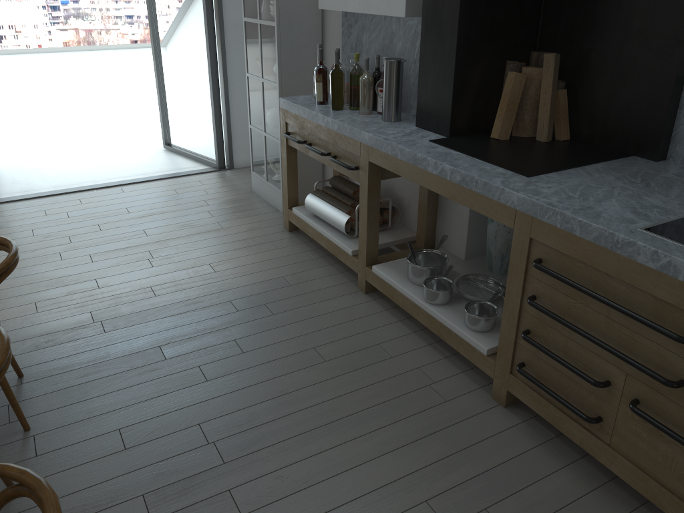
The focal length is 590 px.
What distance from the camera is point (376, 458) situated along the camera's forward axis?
2.31 m

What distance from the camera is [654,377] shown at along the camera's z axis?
1.85 m

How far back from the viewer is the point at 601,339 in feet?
6.77

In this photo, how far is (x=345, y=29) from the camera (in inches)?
158

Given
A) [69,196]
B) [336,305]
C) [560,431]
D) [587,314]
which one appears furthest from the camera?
[69,196]

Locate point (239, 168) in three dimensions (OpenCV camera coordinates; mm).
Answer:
(-999, -683, 5769)

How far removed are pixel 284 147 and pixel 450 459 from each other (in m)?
2.47

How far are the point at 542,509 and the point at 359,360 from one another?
108 centimetres

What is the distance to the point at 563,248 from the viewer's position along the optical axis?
83.4 inches

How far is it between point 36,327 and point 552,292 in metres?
2.60

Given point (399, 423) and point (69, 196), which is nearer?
point (399, 423)

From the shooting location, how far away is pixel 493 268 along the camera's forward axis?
326 cm

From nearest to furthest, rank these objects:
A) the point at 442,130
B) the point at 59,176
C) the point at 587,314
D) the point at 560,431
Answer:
the point at 587,314 → the point at 560,431 → the point at 442,130 → the point at 59,176

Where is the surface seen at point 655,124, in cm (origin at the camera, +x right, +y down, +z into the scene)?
(139, -51, 263)

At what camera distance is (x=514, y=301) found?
7.85 ft

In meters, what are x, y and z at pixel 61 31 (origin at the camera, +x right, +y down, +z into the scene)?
(-9.01, -6.68, 19.04)

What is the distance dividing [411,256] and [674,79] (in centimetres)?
148

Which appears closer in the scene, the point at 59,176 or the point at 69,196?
the point at 69,196

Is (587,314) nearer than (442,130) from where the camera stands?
Yes

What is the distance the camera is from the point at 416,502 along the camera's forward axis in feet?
6.94

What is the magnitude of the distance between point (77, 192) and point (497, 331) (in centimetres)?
392

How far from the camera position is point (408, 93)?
3547 millimetres

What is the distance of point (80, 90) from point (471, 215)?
705 cm
